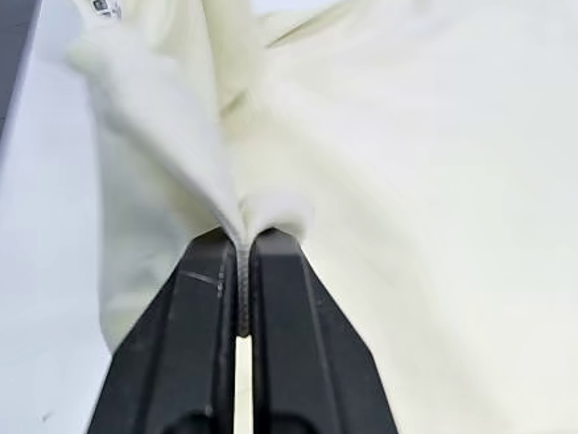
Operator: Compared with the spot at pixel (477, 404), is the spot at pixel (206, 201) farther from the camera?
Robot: no
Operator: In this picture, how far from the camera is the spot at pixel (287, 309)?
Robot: 66 mm
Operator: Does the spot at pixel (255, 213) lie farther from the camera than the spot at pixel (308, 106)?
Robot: no
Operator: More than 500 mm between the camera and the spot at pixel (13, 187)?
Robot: no
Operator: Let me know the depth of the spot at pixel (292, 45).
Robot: 278 mm
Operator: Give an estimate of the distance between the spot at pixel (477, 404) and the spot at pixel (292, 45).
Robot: 234 mm
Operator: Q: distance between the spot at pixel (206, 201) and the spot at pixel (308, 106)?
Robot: 178 mm
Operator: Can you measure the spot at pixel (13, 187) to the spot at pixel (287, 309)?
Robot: 274 mm
